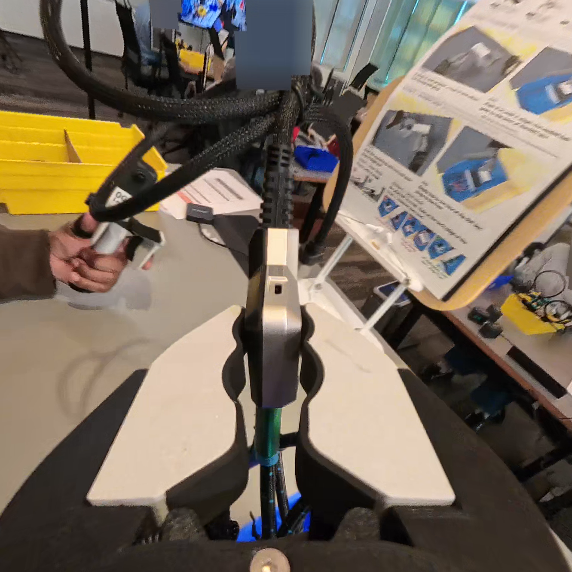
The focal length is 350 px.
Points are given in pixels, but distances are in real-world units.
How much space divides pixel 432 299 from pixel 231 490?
488 millimetres

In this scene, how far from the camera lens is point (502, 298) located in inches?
78.24

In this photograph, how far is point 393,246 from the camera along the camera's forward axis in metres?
0.56

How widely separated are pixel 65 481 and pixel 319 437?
1.99 inches

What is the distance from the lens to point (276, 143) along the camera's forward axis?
0.14 meters

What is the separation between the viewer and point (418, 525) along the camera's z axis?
0.179ft

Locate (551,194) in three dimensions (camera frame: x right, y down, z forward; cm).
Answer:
(30.0, -9.9, 41.8)

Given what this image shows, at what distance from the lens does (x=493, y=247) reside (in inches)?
17.68

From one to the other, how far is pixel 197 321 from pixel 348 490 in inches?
20.17

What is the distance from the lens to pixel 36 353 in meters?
0.42

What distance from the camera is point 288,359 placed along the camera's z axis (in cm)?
11.6

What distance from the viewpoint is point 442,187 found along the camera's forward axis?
1.669 feet

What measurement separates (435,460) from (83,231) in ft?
1.65

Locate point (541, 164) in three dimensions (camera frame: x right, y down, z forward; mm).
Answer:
(293, -135, 429)

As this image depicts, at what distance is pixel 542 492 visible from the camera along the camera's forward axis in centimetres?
179.4

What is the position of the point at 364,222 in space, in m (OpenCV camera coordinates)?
(0.129, -0.101, 0.603)

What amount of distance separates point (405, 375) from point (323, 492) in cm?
3.9
